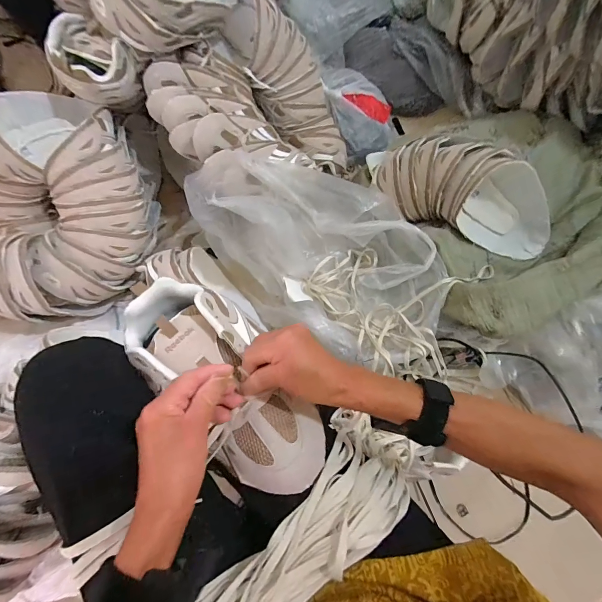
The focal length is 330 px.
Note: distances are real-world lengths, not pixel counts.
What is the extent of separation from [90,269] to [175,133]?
0.305m

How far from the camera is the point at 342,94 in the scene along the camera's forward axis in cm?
81.2

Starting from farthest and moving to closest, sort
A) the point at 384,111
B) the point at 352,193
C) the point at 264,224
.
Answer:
the point at 384,111 → the point at 352,193 → the point at 264,224

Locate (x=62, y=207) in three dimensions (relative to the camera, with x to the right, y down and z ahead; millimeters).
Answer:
(-441, -174, 602)

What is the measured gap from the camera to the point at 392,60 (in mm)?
871

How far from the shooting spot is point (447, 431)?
277 mm

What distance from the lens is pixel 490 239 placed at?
71.7 centimetres

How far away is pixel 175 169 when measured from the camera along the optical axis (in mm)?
844

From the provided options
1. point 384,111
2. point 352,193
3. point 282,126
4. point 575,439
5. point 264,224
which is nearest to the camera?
point 575,439

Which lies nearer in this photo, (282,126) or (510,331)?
(510,331)

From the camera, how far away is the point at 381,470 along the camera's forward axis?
34.2cm

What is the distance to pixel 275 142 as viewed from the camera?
0.692 meters

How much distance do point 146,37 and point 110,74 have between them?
9.6 centimetres

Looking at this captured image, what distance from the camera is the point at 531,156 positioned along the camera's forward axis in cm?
72.3

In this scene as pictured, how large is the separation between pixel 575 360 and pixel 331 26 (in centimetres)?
100.7

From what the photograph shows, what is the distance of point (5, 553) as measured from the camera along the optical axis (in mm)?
420

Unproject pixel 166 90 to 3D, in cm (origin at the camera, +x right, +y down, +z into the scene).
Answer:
(-25.0, -39.0, 60.3)

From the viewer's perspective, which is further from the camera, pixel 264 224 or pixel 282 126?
pixel 282 126

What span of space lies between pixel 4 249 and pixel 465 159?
837 mm

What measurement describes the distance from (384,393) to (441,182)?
0.511 m

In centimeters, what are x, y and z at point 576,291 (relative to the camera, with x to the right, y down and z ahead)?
(50.5, -1.7, 59.8)

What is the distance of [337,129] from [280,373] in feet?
2.379

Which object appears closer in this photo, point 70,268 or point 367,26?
point 70,268
